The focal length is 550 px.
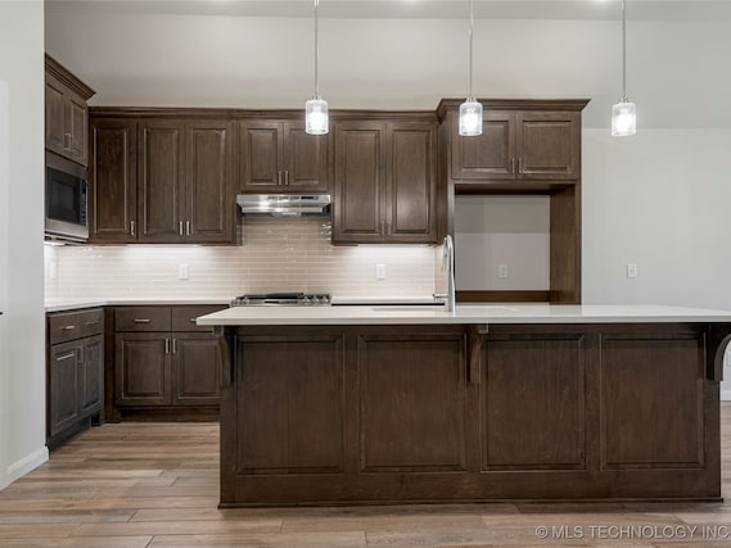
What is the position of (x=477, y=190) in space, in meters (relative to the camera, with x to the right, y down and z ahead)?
(0.96, -0.72, 4.71)

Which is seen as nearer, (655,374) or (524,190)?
(655,374)

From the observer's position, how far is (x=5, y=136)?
113 inches

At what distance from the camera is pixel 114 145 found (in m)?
4.48

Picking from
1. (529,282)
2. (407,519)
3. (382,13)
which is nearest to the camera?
(407,519)

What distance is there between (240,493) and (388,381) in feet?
2.88

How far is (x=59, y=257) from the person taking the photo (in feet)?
15.6

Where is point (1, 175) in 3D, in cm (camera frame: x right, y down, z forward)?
(-191, -52, 285)

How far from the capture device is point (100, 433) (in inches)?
155

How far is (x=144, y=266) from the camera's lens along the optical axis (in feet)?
15.8

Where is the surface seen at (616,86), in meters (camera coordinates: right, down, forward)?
(2.11, -1.58, 4.62)

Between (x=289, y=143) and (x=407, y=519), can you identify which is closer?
(x=407, y=519)

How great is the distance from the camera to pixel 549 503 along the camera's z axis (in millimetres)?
2635

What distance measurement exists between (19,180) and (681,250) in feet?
16.8

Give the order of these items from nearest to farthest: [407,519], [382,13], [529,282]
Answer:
[407,519], [382,13], [529,282]

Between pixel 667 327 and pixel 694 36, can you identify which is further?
pixel 694 36

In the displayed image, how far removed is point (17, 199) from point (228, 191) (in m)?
1.75

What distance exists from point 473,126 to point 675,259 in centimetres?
323

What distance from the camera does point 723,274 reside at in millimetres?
4929

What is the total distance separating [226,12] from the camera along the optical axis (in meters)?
4.02

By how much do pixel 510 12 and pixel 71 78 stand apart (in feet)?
10.6

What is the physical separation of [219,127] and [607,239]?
138 inches

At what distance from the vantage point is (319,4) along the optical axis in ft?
12.8
